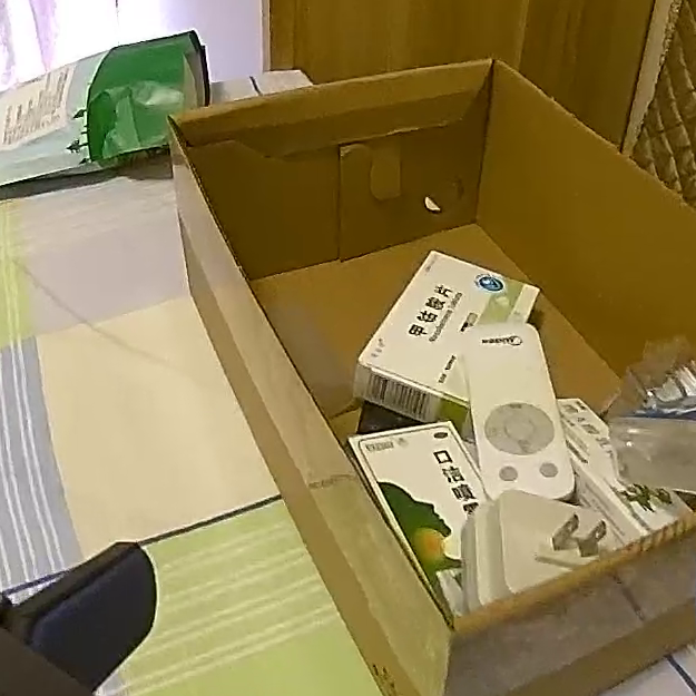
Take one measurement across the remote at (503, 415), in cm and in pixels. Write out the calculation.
True span ≈ 4.1 cm
Edges: (471, 423), (556, 404)
Apparent span = √((556 − 471)² + (423 − 404)²) = 87 px
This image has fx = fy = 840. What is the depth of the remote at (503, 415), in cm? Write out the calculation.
Depth = focal length × true span / apparent span = 840 × 4.1 / 87 = 39.6 cm
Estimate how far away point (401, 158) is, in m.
0.51
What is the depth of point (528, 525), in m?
0.32
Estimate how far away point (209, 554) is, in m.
0.38
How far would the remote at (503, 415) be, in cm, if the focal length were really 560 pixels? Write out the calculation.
Depth = focal length × true span / apparent span = 560 × 4.1 / 87 = 26.4 cm
